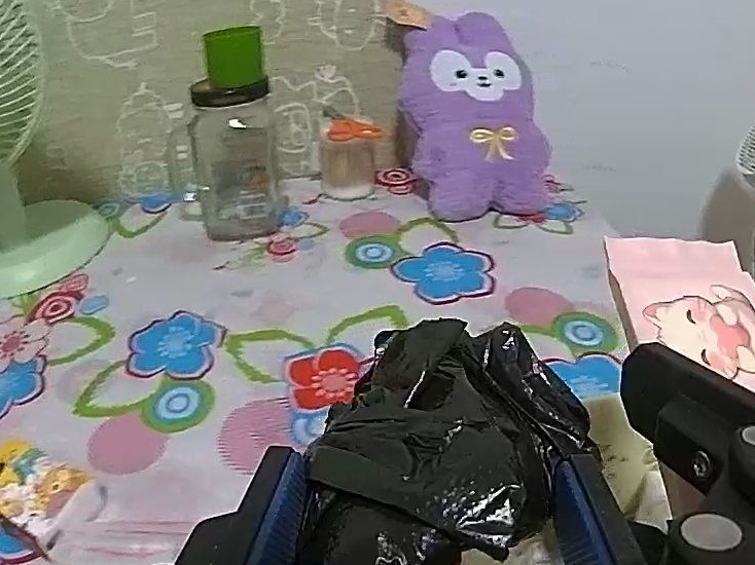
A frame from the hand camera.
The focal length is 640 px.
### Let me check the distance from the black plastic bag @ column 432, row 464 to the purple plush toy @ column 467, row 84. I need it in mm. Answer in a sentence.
The actual distance between the black plastic bag @ column 432, row 464 and the purple plush toy @ column 467, row 84 is close to 530 mm.

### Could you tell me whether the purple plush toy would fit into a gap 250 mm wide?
Yes

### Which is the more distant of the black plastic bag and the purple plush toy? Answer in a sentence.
In this photo, of the black plastic bag and the purple plush toy, the more distant one is the purple plush toy.

